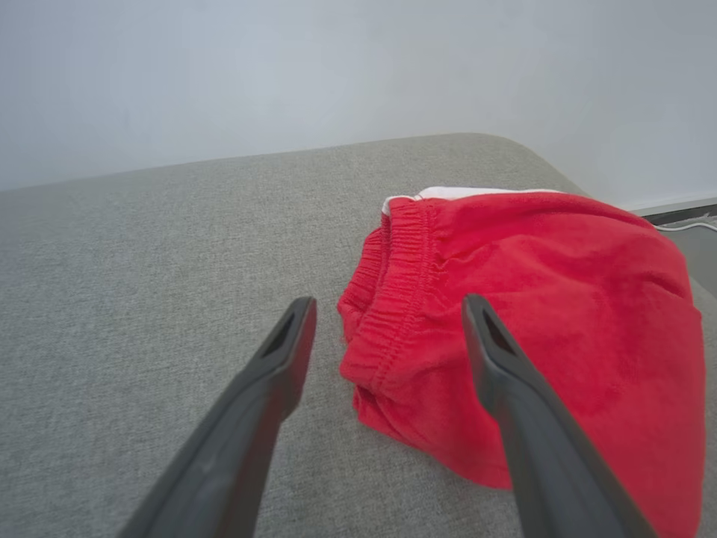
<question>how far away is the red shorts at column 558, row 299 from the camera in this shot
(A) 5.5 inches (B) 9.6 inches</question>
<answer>A</answer>
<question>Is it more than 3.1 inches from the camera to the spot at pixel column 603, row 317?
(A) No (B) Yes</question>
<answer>B</answer>
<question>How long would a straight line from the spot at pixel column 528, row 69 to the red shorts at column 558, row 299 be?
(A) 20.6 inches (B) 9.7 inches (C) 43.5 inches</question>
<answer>A</answer>
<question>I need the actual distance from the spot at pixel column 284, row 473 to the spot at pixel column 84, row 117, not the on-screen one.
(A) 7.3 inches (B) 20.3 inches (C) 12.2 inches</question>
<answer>B</answer>
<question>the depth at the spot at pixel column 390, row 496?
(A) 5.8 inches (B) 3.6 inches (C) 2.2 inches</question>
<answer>A</answer>
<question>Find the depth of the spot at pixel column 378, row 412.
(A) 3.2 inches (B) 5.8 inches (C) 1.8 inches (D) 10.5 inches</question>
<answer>B</answer>
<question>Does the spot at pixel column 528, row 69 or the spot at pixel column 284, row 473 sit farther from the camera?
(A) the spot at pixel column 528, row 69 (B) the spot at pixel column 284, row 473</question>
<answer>A</answer>
